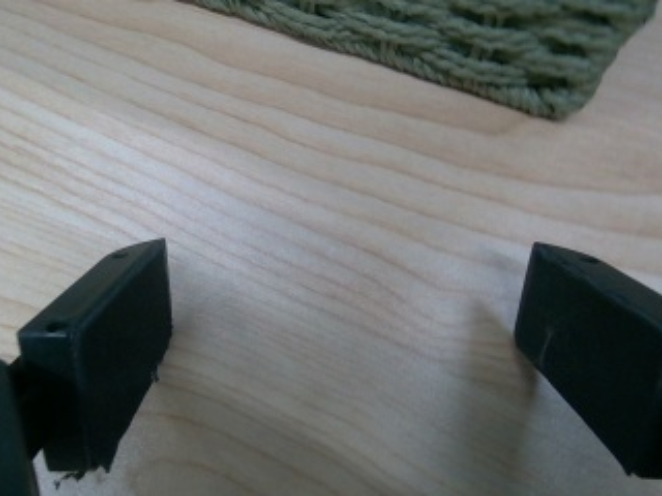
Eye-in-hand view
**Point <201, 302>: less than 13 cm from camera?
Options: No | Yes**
Yes

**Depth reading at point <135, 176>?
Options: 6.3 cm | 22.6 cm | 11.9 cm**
11.9 cm

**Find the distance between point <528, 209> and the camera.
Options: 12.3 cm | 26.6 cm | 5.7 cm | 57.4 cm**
12.3 cm

